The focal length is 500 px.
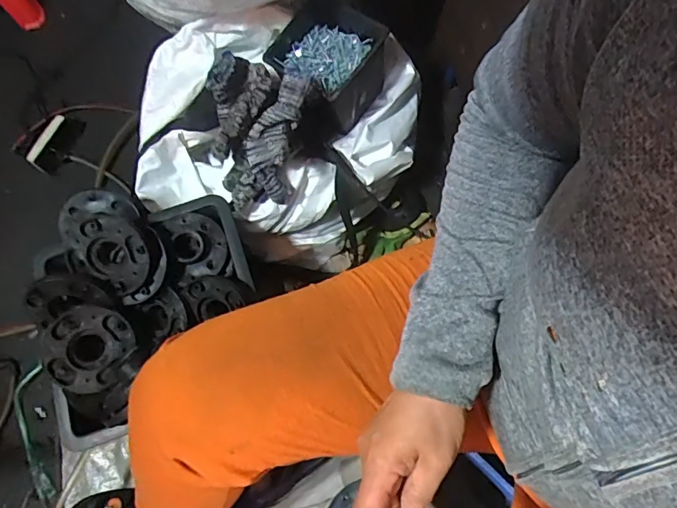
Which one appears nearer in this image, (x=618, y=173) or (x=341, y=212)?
(x=618, y=173)

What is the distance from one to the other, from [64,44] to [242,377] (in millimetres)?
1105

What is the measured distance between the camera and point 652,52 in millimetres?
178

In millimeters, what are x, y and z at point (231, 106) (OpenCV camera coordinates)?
(-144, -199, 669)

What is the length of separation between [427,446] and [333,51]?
56.2cm

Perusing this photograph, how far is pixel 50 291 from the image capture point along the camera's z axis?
0.566 metres

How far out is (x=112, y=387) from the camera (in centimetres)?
57.0

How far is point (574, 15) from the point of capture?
22.4cm

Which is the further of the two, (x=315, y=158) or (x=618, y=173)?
(x=315, y=158)

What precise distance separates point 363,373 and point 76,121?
0.873 metres

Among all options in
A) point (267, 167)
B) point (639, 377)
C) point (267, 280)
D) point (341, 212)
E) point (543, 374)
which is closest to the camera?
point (639, 377)

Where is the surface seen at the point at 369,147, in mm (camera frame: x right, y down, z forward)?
(46, -156, 730)

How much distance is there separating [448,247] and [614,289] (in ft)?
0.559

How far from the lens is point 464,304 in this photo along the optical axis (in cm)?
35.8

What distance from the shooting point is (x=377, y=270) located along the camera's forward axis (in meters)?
0.488

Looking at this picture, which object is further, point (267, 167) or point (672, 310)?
point (267, 167)

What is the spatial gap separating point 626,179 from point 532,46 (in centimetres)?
13.5

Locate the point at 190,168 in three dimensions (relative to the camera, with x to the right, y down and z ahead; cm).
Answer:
(-22.3, -12.9, 75.2)

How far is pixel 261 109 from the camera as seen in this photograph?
2.147 ft

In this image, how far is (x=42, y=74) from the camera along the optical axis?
1.170 m

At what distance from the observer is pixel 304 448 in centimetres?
43.9

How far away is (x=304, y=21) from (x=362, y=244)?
0.371 meters

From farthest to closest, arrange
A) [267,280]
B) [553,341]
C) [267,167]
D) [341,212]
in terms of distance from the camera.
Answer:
[267,280] > [341,212] > [267,167] > [553,341]
